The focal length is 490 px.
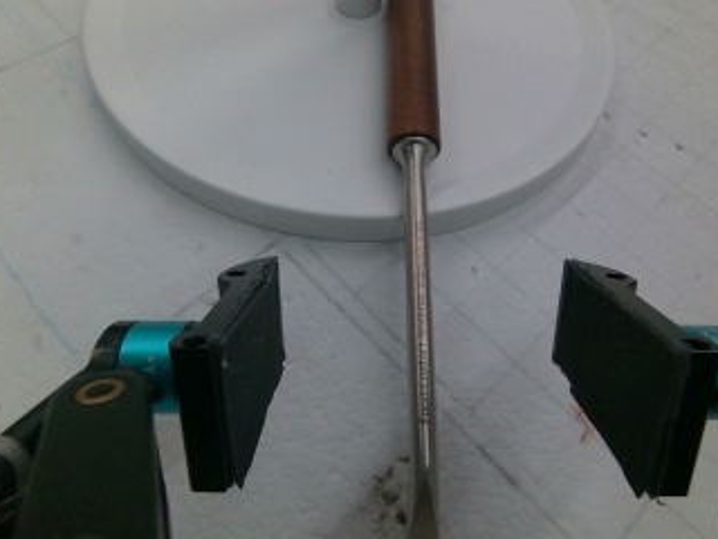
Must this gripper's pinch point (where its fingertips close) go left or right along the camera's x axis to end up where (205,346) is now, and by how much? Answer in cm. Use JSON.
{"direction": "left", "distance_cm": 3.5}

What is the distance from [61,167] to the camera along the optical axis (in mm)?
168

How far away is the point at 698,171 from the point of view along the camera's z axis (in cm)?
18.0

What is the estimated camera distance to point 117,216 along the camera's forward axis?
0.16m

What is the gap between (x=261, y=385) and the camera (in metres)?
0.09

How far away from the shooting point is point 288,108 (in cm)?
17.1

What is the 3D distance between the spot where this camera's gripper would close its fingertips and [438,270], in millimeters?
45

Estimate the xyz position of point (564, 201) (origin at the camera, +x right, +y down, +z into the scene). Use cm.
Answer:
(7.3, -2.4, 17.1)

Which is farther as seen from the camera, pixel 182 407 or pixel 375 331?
pixel 375 331

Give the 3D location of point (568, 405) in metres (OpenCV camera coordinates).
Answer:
(0.060, 0.039, 0.137)

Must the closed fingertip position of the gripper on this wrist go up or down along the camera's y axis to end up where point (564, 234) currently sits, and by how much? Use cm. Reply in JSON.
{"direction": "up", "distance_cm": 1.9}

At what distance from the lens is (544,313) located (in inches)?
5.91

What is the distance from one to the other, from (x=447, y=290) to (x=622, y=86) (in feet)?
0.42

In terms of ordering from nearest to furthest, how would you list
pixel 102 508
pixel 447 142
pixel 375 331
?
pixel 102 508 → pixel 375 331 → pixel 447 142

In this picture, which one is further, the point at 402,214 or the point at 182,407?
the point at 402,214

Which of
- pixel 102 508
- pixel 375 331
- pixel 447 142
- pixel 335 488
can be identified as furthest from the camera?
pixel 447 142

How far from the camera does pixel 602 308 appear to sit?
8.6 cm

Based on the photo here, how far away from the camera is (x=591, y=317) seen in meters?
0.09

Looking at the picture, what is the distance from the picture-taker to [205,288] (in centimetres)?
14.9

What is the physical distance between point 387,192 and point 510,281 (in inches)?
1.92

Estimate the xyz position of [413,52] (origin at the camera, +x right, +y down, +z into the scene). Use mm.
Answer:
(19, -74, 165)

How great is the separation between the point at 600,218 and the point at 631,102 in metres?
0.06

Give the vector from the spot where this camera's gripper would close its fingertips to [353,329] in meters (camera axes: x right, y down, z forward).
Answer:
(-0.014, 0.010, 0.032)

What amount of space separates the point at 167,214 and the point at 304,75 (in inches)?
2.79

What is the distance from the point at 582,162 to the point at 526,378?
0.291ft

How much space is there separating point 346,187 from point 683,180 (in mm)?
127
